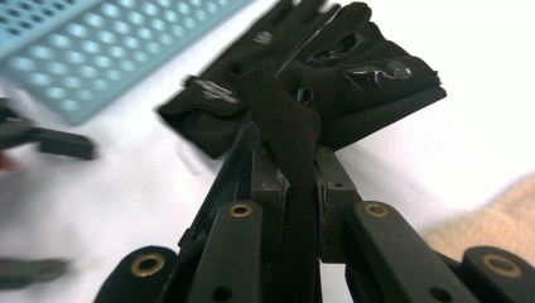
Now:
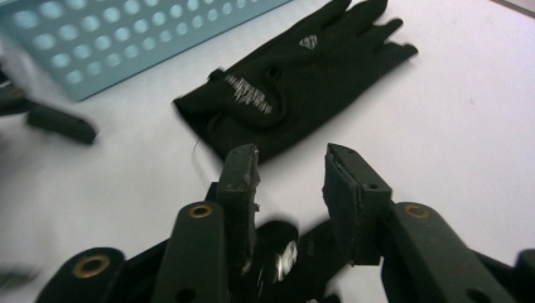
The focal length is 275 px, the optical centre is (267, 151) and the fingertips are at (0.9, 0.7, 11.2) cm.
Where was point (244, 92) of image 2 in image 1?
[213, 90]
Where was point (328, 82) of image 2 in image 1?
[283, 70]
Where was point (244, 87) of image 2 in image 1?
[212, 86]
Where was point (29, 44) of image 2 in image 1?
[27, 82]
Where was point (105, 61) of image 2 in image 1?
[93, 86]
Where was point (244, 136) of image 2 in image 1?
[217, 128]
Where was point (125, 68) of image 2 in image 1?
[111, 90]
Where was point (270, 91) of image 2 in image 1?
[234, 85]
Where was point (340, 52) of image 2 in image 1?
[290, 42]
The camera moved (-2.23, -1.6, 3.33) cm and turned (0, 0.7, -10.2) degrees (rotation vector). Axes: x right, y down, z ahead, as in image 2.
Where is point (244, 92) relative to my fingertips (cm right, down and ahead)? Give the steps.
Same point in image 1: (213, 90)
Lens distortion: small
With the camera's turn undone = (213, 90) rotated by (0, -0.7, 10.2) degrees = (221, 81)
Parallax in x = 221 - 244 = -23 px
Pixels from centre = 221 - 267 = -46 px
Depth = (focal length · move right - pixels from centre · move ahead) / parallax = (275 · (-2.23) - (-46) · 3.33) / (-23) = (-613.25 - (-153.18)) / (-23) = -460.07 / (-23) = 20.0 cm
Right of the camera = (x - centre x) · depth / focal length = (244 - 267) · 20.0 / 275 = -1.7 cm
Down from the camera = (y - centre y) · depth / focal length = (92 - 151) · 20.0 / 275 = -4.3 cm
Offset = (right, down, depth) - fingertips = (-1.7, -4.3, 20.0) - (0.9, 0.7, 11.2) = (-2.6, -5.0, 8.8) cm
Between the fingers? no
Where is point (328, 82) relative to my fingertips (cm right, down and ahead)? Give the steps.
Same point in image 1: (283, 70)
Lens distortion: small
With the camera's turn undone = (283, 70) rotated by (0, -0.7, 10.2) degrees = (294, 74)
Parallax in x = 294 - 328 = -34 px
Pixels from centre = 294 - 267 = 27 px
Depth = (focal length · move right - pixels from centre · move ahead) / parallax = (275 · (-2.23) - 27 · 3.33) / (-34) = (-613.25 - 89.91) / (-34) = -703.16 / (-34) = 20.7 cm
Right of the camera = (x - centre x) · depth / focal length = (328 - 267) · 20.7 / 275 = 4.6 cm
Down from the camera = (y - centre y) · depth / focal length = (82 - 151) · 20.7 / 275 = -5.2 cm
Offset = (right, down, depth) - fingertips = (4.6, -5.2, 20.7) - (0.9, 0.7, 11.2) = (3.7, -5.9, 9.5) cm
Between the fingers? no
